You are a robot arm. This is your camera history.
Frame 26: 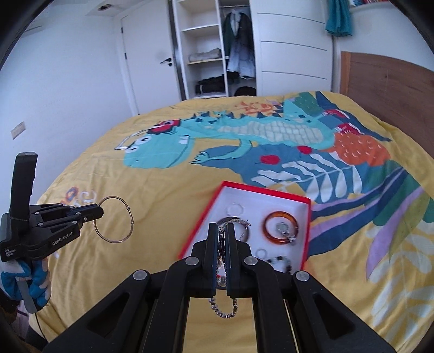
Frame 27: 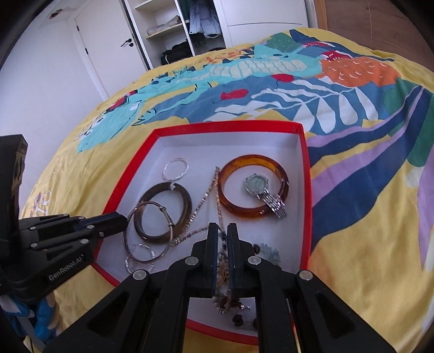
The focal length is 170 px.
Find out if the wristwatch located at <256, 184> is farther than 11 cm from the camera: yes
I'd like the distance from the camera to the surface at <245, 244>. 9.1 cm
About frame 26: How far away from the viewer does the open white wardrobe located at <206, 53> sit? 129.1 cm
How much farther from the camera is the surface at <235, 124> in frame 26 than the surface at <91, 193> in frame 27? 47.7 cm
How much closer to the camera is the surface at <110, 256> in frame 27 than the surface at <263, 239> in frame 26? 14.6 cm
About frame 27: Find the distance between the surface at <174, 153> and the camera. 23.7 cm
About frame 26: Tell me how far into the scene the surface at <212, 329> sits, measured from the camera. 18.8 cm
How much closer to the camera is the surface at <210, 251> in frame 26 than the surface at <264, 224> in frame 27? 5.6 cm
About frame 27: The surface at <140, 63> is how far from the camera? 134.3 cm
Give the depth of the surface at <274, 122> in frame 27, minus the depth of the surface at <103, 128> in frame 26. -147.8 cm
